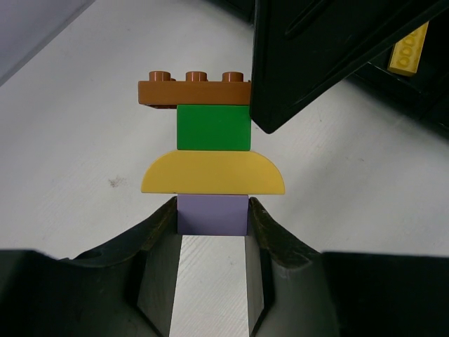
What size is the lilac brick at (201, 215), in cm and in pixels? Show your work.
True size: about 3.1 cm
Endpoints: (177, 215), (247, 215)
Apparent size = 247 - 177 = 70 px
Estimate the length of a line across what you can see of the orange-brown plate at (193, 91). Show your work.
True size: about 1.4 cm
Endpoints: (194, 71), (194, 104)
Apparent size = 104 - 71 = 33 px
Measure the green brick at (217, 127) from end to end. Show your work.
True size: about 3.0 cm
Endpoints: (177, 127), (250, 127)
Apparent size = 250 - 177 = 73 px
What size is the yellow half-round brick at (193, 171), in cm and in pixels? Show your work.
True size: about 5.7 cm
Endpoints: (146, 171), (280, 173)
Apparent size = sqrt((280 - 146)^2 + (173 - 171)^2) = 134 px
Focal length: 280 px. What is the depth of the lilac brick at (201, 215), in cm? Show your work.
Depth = focal length * true size / apparent size = 280 * 3.1 / 70 = 12.4 cm
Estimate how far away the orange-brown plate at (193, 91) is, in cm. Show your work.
Depth = focal length * true size / apparent size = 280 * 1.4 / 33 = 11.9 cm
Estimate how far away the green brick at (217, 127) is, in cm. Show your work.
Depth = focal length * true size / apparent size = 280 * 3.0 / 73 = 11.5 cm
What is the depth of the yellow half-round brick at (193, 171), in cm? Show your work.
Depth = focal length * true size / apparent size = 280 * 5.7 / 134 = 11.9 cm
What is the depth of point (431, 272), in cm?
3.3
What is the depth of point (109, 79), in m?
0.40
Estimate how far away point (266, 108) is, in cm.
10.6
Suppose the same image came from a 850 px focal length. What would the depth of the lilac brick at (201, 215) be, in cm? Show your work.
Depth = focal length * true size / apparent size = 850 * 3.1 / 70 = 37.6 cm
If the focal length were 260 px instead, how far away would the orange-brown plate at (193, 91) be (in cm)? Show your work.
Depth = focal length * true size / apparent size = 260 * 1.4 / 33 = 11.0 cm
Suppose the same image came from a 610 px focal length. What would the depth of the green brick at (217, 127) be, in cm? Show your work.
Depth = focal length * true size / apparent size = 610 * 3.0 / 73 = 25.1 cm
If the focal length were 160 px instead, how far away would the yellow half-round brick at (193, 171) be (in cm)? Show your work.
Depth = focal length * true size / apparent size = 160 * 5.7 / 134 = 6.8 cm
